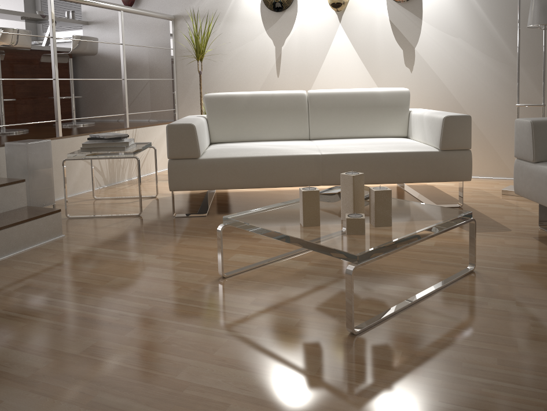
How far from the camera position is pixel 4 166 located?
3247mm

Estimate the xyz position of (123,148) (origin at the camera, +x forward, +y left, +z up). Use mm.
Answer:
(3128, 932, 355)

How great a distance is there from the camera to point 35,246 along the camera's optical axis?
2615 mm

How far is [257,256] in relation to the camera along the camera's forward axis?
2.38m

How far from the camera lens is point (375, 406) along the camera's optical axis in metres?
1.31

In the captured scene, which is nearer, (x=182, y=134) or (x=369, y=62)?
(x=182, y=134)

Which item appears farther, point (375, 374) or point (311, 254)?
point (311, 254)

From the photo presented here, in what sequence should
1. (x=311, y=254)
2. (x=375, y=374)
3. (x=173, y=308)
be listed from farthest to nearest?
1. (x=311, y=254)
2. (x=173, y=308)
3. (x=375, y=374)

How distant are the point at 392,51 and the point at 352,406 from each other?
3.36 meters

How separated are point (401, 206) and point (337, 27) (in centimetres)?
253

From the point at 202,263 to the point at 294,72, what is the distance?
261cm

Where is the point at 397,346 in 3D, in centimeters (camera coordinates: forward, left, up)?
(158, -37, -41)

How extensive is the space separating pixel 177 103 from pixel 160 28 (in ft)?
2.52

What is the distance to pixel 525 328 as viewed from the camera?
1659mm

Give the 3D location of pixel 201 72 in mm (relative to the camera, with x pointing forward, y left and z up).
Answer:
(4185, 615, 1118)

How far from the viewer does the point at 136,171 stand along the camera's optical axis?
4477mm

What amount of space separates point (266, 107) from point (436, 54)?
5.02 ft

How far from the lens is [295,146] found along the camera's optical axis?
3.11 metres

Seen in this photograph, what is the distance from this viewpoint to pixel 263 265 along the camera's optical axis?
7.46 feet

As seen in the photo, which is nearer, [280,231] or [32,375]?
[32,375]

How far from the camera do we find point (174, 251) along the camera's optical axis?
97.7 inches

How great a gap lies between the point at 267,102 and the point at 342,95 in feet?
1.75

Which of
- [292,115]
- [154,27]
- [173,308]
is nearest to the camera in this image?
[173,308]
